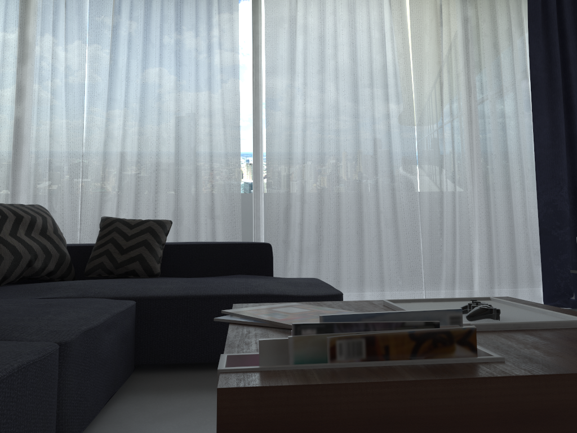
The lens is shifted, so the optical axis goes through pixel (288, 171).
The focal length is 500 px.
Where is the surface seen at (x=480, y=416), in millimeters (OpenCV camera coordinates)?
(239, 304, 619)

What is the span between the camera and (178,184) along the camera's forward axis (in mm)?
3502

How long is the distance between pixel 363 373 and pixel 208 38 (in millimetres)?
3338

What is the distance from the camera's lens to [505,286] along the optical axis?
11.8 ft

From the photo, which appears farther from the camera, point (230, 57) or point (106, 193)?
point (230, 57)

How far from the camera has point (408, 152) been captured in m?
3.67

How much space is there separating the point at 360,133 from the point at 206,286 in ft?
6.16

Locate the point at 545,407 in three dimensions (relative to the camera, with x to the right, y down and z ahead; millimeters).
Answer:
(324, 297, 628)

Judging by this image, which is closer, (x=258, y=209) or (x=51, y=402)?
(x=51, y=402)

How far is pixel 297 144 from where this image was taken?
3.64 meters

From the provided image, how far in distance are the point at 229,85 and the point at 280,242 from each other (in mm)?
1216

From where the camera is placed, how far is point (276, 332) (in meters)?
0.94

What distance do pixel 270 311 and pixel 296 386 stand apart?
533 mm

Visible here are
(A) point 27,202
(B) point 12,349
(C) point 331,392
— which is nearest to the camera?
(C) point 331,392

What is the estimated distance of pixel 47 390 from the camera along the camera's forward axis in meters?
1.04

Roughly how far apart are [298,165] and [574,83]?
7.27 ft

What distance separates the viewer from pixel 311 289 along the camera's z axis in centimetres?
222

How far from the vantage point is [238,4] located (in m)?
3.78

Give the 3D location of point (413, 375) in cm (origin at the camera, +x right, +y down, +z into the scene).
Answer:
(16, 26, 64)

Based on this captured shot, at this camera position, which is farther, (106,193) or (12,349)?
(106,193)

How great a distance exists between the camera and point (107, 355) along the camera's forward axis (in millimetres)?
1476

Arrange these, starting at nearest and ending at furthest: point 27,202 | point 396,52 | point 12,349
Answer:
1. point 12,349
2. point 27,202
3. point 396,52

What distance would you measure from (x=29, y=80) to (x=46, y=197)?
86 centimetres
